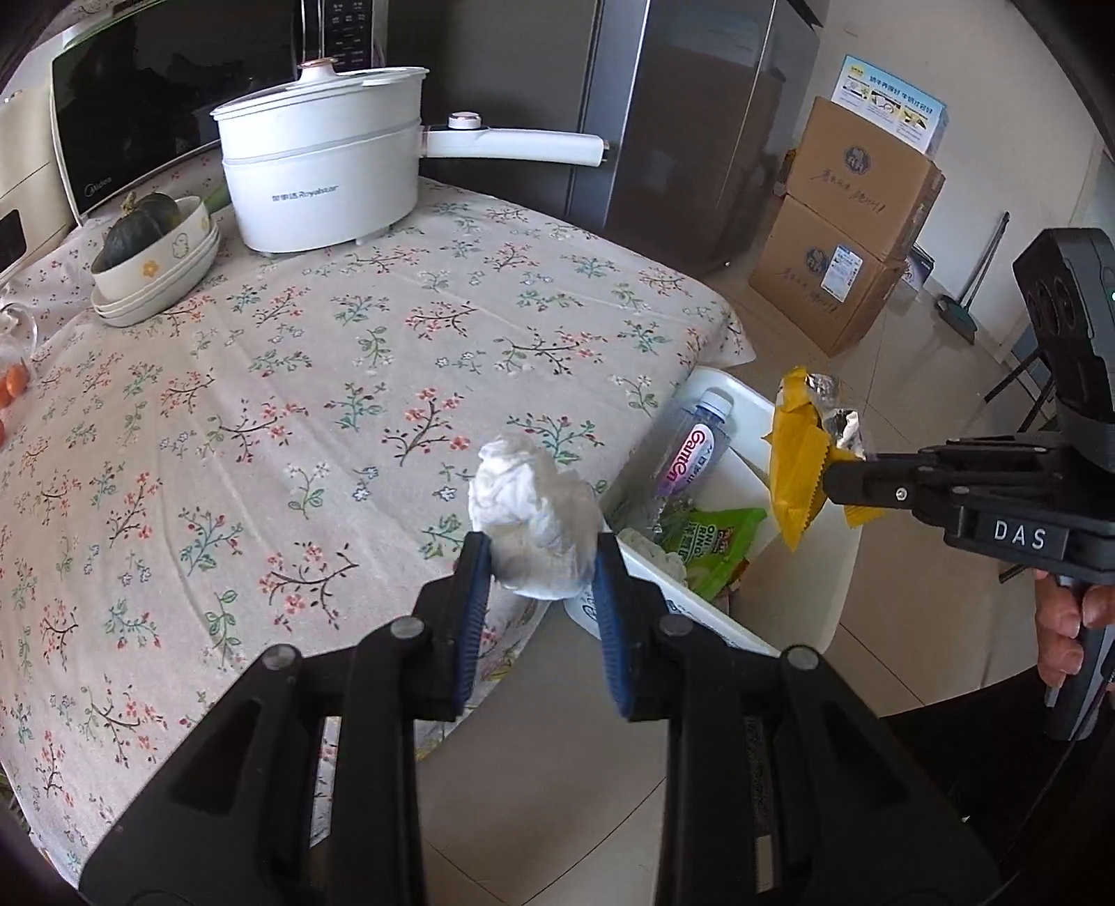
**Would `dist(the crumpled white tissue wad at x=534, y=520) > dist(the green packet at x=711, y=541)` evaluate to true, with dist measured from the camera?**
No

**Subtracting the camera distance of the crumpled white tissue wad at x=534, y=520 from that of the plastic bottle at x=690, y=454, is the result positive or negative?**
Positive

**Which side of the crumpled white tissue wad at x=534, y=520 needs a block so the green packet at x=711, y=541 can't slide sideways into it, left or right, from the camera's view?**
Right

